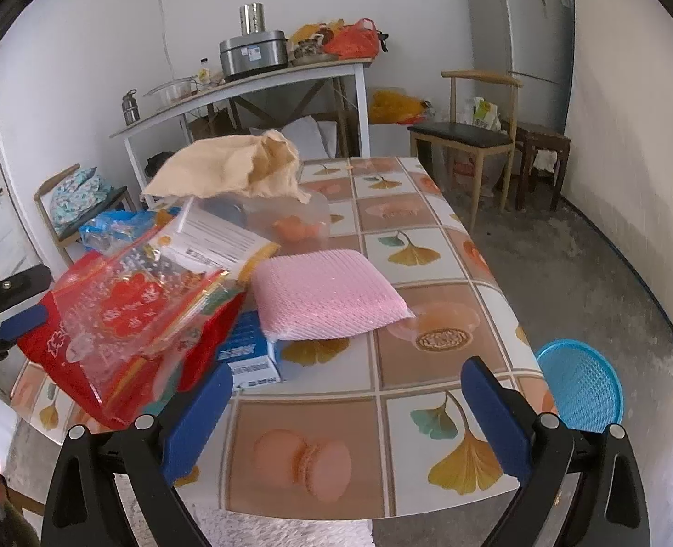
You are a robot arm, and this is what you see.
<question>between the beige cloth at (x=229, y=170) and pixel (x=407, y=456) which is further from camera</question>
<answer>The beige cloth at (x=229, y=170) is the more distant one.</answer>
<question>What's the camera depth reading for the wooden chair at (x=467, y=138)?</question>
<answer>Roughly 969 mm.</answer>
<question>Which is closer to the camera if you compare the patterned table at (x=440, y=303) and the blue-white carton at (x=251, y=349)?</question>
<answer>Should be the blue-white carton.</answer>
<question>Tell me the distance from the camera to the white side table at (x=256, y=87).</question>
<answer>Estimated at 853 mm.</answer>
